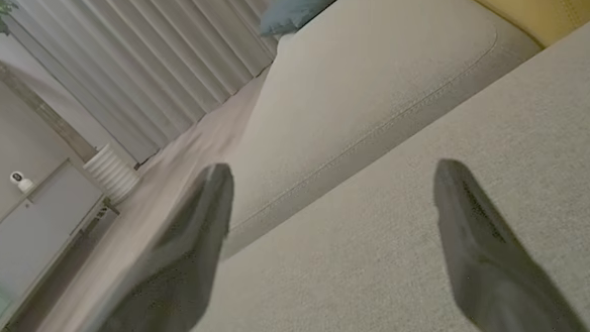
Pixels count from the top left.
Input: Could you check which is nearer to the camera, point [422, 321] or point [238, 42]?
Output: point [422, 321]
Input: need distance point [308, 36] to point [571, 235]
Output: 1.26 m
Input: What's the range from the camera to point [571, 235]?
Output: 0.25 m
